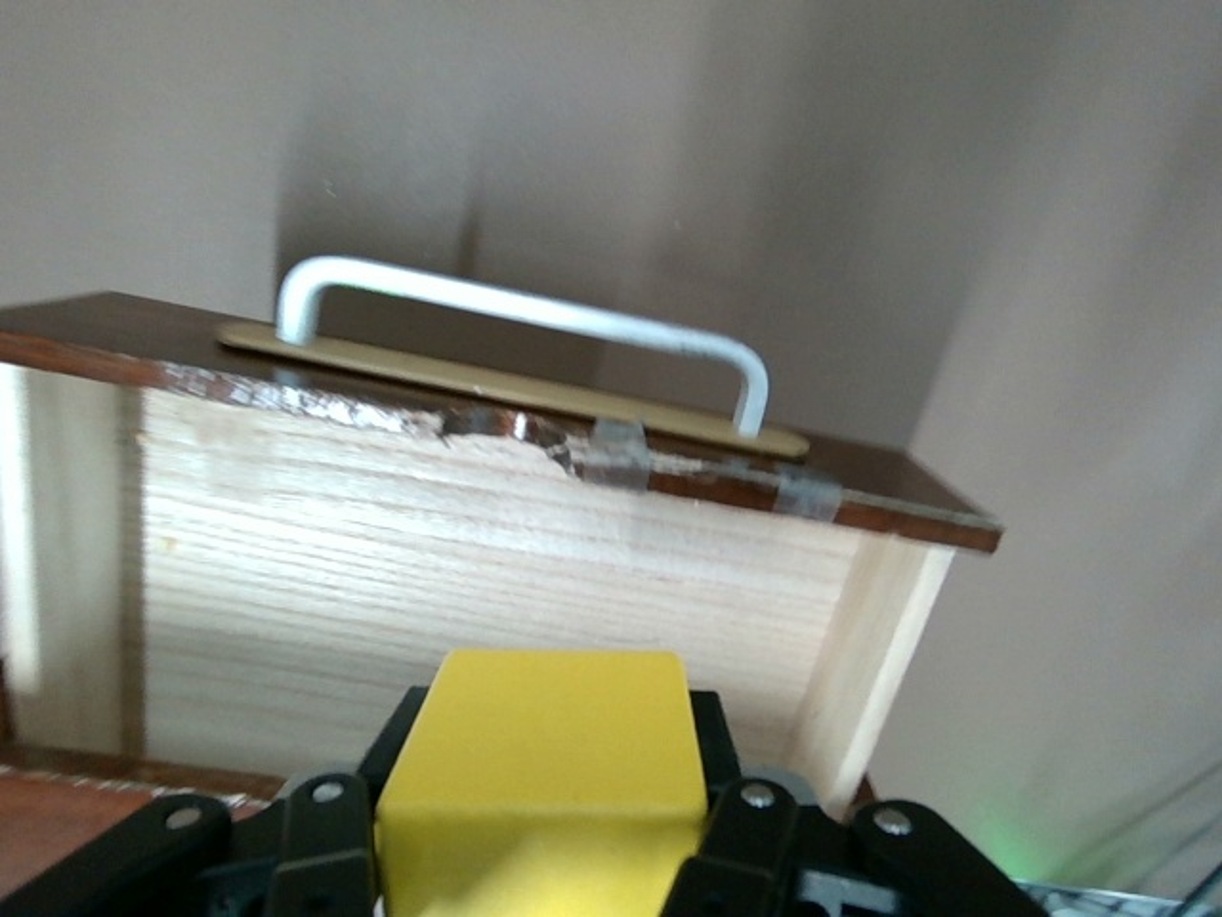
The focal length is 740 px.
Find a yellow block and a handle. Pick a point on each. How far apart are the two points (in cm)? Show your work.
Yellow block: pixel (545, 793), depth ≈ 11.3 cm
Handle: pixel (325, 272), depth ≈ 23.5 cm
Gap across the image ≈ 13.9 cm
Depth gap = 23.5 − 11.3 = 12.2 cm
Straight-line distance = √(gap across the image² + depth gap²) = √(13.9² + 12.2²) = 18.5 cm
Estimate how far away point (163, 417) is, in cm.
28.4
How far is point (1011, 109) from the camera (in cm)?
35.8
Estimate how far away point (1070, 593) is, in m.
0.47
